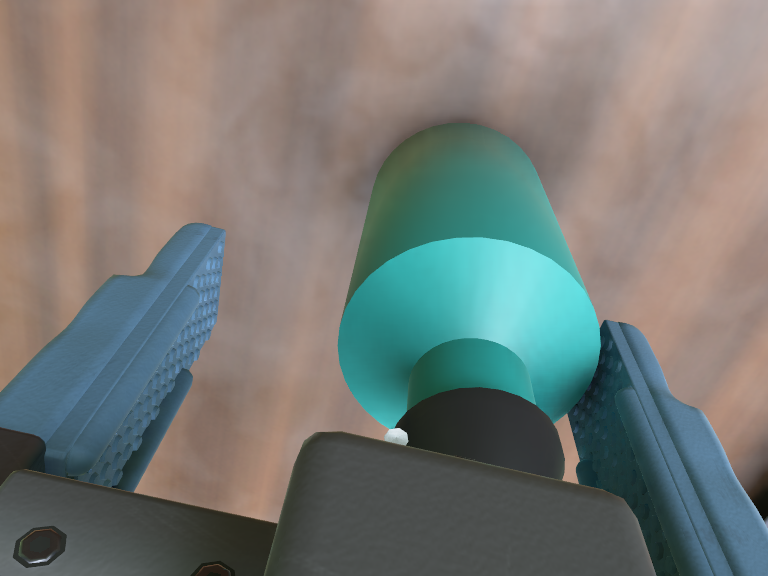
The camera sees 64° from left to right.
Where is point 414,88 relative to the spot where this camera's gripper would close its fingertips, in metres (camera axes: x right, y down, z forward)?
(0.005, -0.074, 0.045)

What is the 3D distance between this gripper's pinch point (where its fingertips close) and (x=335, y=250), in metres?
0.083

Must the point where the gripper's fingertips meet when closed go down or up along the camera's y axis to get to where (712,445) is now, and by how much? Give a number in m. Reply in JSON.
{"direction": "down", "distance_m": 0.022}

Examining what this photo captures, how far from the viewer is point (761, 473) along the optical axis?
276mm

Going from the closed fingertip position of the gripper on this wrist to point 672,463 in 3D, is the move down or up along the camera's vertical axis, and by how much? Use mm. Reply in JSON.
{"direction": "down", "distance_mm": 24}

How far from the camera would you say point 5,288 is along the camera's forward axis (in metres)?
0.255

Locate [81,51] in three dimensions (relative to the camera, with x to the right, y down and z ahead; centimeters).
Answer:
(-10.0, -7.8, 20.4)

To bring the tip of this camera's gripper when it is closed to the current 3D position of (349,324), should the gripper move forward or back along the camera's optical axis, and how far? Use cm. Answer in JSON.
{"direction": "back", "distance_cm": 1.9}

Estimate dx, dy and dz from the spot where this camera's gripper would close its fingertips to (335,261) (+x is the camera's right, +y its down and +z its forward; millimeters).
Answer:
(-24, -18, 79)

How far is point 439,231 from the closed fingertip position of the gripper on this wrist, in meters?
0.034

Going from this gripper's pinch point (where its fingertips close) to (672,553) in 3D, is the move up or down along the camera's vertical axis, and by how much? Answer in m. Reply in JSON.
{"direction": "down", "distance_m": 0.034}

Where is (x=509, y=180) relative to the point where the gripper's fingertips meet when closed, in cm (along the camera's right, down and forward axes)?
(2.8, -3.6, 0.4)

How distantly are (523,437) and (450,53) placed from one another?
0.137 metres

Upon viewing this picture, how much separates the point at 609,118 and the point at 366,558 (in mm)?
191

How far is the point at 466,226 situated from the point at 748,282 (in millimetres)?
153

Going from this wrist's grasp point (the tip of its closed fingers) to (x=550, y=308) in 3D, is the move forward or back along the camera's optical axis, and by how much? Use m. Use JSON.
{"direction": "back", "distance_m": 0.029}

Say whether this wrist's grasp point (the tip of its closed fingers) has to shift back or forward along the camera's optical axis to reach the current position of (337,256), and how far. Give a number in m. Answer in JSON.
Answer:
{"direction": "forward", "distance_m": 0.078}

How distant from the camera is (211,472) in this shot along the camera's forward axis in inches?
11.85

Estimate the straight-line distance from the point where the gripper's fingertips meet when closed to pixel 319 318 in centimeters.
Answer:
9.8

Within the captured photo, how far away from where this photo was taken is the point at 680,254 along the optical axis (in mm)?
225
